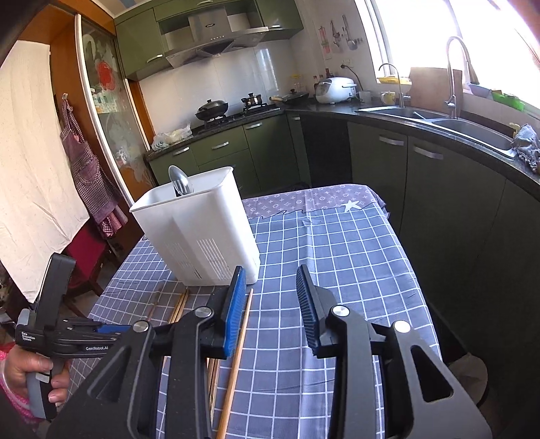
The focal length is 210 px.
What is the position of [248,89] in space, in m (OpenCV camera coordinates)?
(-0.216, -1.437, 1.908)

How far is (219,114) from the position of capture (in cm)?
170.3

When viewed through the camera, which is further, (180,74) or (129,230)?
(180,74)

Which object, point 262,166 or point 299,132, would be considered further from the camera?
point 262,166

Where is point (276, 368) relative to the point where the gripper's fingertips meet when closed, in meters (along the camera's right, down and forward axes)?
(0.008, 0.119, 0.055)

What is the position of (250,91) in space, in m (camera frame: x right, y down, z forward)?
(-0.195, -1.417, 1.922)

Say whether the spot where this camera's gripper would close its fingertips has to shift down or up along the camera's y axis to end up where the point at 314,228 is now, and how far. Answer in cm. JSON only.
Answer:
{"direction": "up", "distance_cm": 2.7}

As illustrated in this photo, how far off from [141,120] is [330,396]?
2.258 m

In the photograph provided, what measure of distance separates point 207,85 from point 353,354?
2.374 metres

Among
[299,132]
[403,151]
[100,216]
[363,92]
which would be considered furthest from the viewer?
[299,132]

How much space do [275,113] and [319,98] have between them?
411 millimetres

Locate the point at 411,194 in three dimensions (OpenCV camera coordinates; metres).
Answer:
(0.562, -0.113, 0.668)

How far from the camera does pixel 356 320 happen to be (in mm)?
69

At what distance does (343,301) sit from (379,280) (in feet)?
0.192

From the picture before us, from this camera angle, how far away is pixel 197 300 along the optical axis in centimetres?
28.8

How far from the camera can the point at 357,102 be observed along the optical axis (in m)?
1.227

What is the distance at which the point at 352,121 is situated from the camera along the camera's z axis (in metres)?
0.860

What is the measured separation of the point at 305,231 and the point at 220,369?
0.258m

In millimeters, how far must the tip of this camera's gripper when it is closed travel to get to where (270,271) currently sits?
181

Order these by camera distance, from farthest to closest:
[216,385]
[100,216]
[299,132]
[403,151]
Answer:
1. [299,132]
2. [100,216]
3. [403,151]
4. [216,385]

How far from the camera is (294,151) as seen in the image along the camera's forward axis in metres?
1.860

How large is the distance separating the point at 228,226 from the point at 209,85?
220.2 cm

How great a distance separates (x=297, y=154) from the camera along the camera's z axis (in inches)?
71.77

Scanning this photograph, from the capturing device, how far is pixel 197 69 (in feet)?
5.424

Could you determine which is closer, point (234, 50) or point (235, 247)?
point (235, 247)

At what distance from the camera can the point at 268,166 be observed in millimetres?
1877

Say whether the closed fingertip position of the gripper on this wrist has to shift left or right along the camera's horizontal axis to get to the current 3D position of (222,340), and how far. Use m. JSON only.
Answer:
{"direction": "left", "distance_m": 0.018}
